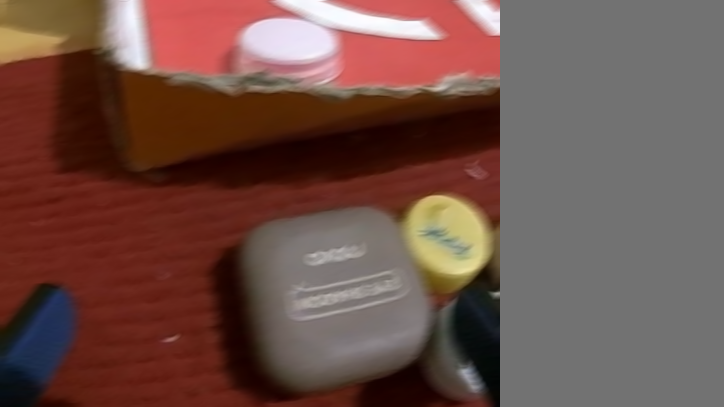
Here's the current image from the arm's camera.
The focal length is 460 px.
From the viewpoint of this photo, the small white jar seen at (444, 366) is 11 cm away.
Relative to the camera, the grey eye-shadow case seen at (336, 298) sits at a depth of 11 cm.
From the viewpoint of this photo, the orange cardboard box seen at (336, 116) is 13 cm away.
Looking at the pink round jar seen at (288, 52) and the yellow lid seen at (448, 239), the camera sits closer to the yellow lid.
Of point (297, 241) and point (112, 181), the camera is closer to point (297, 241).
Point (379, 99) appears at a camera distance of 12 cm.
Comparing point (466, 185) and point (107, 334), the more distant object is point (466, 185).
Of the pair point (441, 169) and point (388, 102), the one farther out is point (441, 169).
